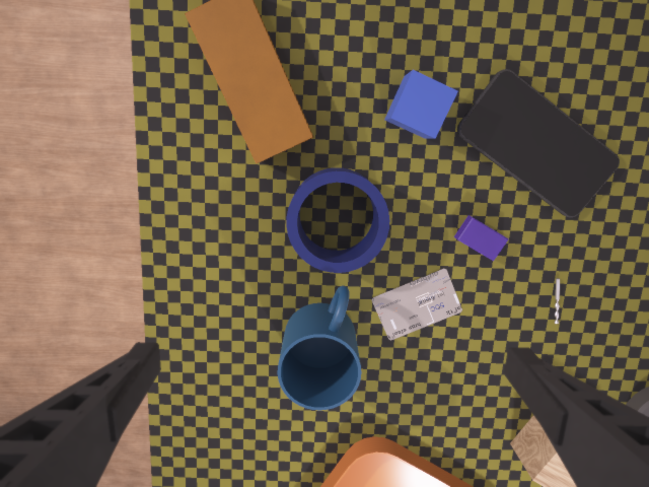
[request] From where the camera is, is the block at (421, 105) the more distant one compared to the mug at (320, 359)?
[reply] Nope.
[request] How far would I have to move to get from the card at (417, 304) to the block at (421, 105) in a straight line (cm)? Just the number.
[reply] 20.9
[request] Which is the more faraway one, pixel (69, 150) or pixel (314, 405)?
[reply] pixel (69, 150)
